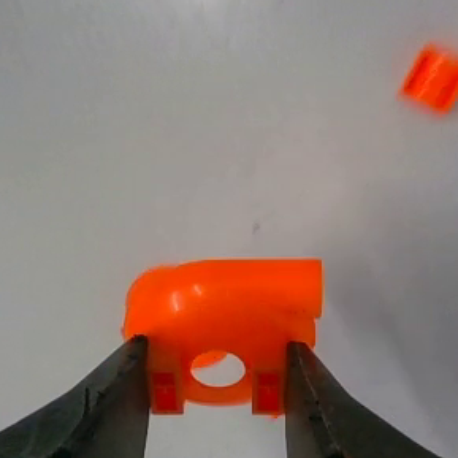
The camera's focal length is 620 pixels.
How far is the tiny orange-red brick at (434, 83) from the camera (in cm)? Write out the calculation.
Actual size: about 1.9 cm
Edge pixels: (422, 107), (452, 51)
Apparent size = sqrt((452 - 422)^2 + (107 - 51)^2) = 64 px
Depth = focal length * actual size / apparent size = 620 * 1.9 / 64 = 18.4 cm
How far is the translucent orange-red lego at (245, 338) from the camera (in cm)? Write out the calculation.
Actual size: about 4.5 cm
Edge pixels: (124, 338), (314, 338)
Apparent size = 314 - 124 = 190 px
Depth = focal length * actual size / apparent size = 620 * 4.5 / 190 = 14.7 cm
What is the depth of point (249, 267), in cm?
14.2
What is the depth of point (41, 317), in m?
0.277
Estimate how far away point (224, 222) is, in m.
0.232
